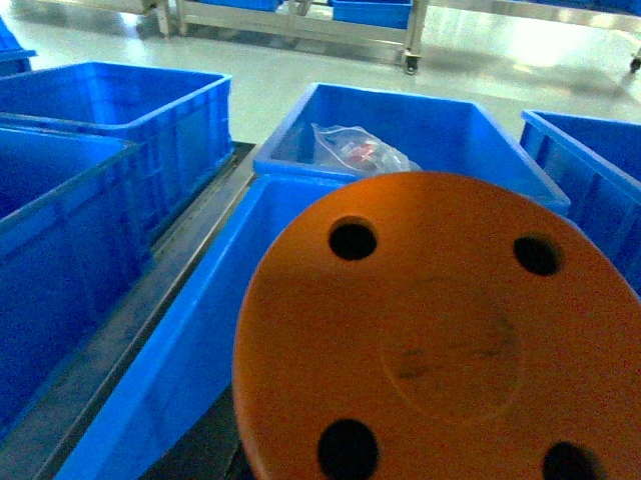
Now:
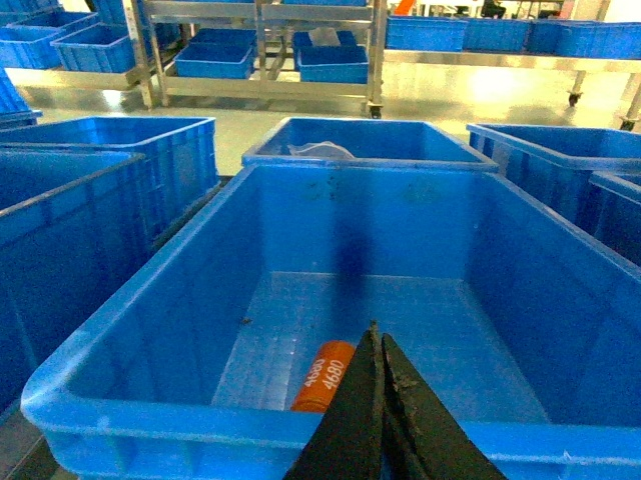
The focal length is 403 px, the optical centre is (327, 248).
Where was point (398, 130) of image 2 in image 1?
[441, 110]
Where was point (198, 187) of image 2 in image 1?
[207, 159]
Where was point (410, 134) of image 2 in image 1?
[454, 115]
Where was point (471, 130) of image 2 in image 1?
[527, 119]
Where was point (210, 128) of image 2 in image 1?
[225, 89]
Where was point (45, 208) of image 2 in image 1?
out of view
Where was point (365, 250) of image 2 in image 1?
hidden
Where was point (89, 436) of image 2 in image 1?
out of view
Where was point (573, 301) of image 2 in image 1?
out of view
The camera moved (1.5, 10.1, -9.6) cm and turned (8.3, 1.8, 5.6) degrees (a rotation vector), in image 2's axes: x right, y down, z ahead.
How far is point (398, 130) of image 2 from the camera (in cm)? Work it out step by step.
Same point in image 1: (441, 110)
Lens distortion: small
Corrected for the turn = (441, 110) rotated by (-8.3, -1.8, -5.6) degrees = (413, 164)
Disparity in y = 164 - 130 = 34 px
Pixels from centre = 164 - 248 = -84 px
Depth = (focal length * move down - pixels from centre * move ahead) / disparity = (403 * 10.1 - (-84) * (-9.6)) / 34 = (4070.3 - 806.4) / 34 = 3263.9 / 34 = 96.0 cm
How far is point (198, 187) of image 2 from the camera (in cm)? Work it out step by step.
Same point in image 1: (207, 159)
Lens distortion: small
Corrected for the turn = (207, 159) rotated by (-8.3, -1.8, -5.6) degrees = (190, 231)
Disparity in y = 231 - 187 = 44 px
Pixels from centre = 231 - 248 = -17 px
Depth = (focal length * move down - pixels from centre * move ahead) / disparity = (403 * 10.1 - (-17) * (-9.6)) / 44 = (4070.3 - 163.2) / 44 = 3907.1 / 44 = 88.8 cm
